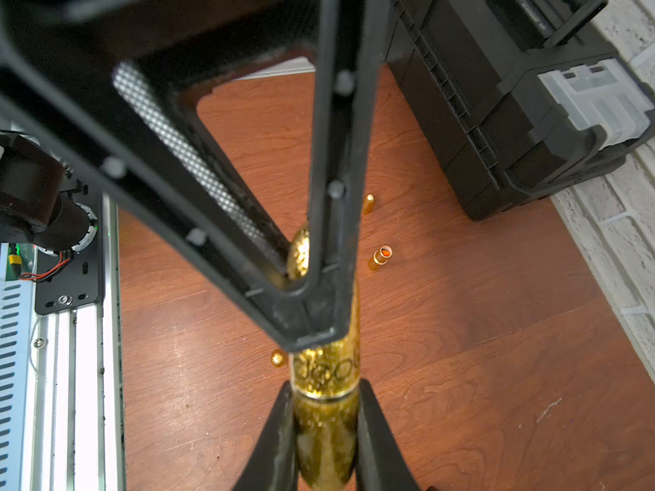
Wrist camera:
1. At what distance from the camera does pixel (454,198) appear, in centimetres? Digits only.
46.6
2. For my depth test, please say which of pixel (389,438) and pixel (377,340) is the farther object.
pixel (377,340)
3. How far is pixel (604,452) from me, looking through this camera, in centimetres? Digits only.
36.6
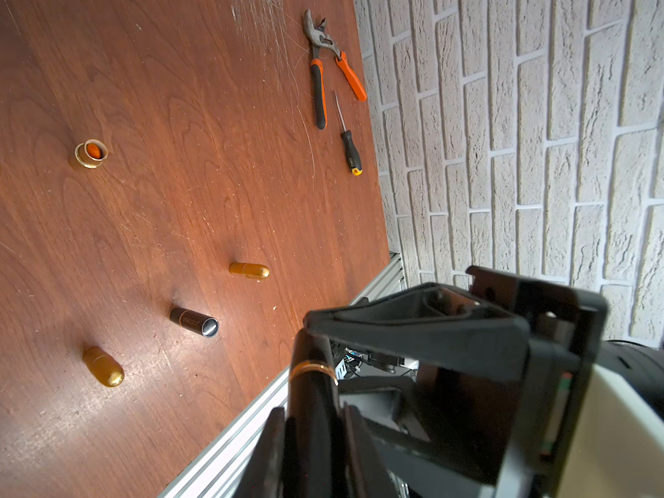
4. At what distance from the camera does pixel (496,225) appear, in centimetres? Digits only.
66.2
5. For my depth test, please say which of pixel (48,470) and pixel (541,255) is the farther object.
pixel (541,255)
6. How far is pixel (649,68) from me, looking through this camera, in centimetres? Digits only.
46.3
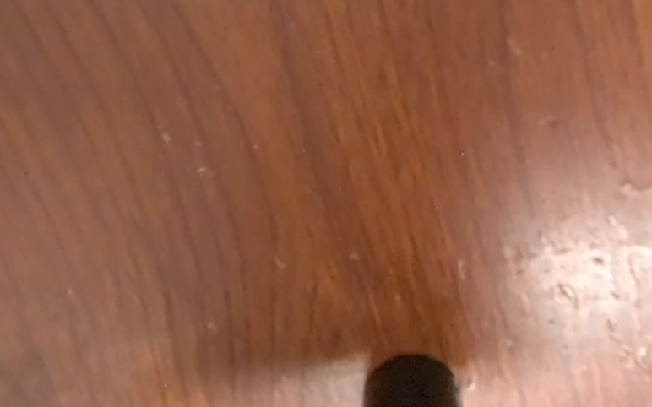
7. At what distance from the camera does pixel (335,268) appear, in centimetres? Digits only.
11.4
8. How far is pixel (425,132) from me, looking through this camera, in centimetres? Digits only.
10.3
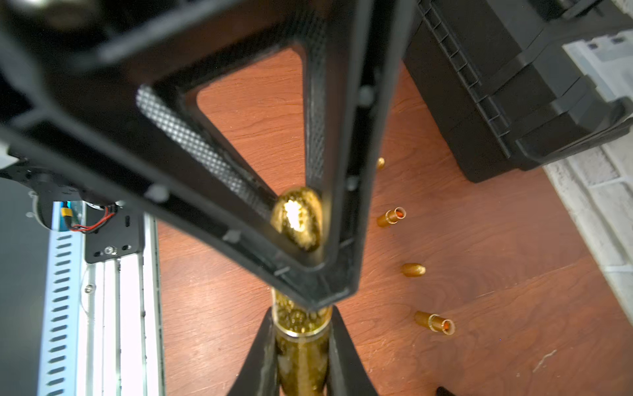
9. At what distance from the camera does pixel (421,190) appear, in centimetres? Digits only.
39.1
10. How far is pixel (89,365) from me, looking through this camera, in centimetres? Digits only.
27.1
